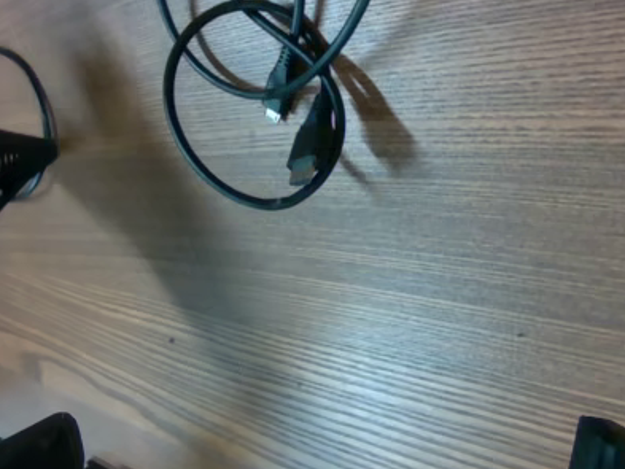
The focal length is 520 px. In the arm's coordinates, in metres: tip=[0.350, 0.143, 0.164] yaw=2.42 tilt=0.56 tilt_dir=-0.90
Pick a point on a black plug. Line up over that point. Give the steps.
Black plug: at (314, 140)
Where the gripper would land: (539, 223)
Gap right in the picture: about -0.098 m
Gap up in the picture: about 0.034 m
Picture right, in the arm's axes = (cos(yaw), sin(yaw)) = (cos(2.42), sin(2.42)) = (-0.751, 0.661)
Picture up, in the arm's axes = (-sin(yaw), cos(yaw)) = (-0.661, -0.751)
Move = gap right * picture right + gap up * picture up = -0.098 * (-0.751, 0.661) + 0.034 * (-0.661, -0.751) = (0.051, -0.090) m
Goal = tip + move = (0.350, 0.143) + (0.051, -0.090) = (0.401, 0.053) m
Distance to move = sqrt(0.051^2 + (-0.090)^2) = 0.103 m
Lined up before moving (within 0.02 m)? 0.103 >= 0.02, so no
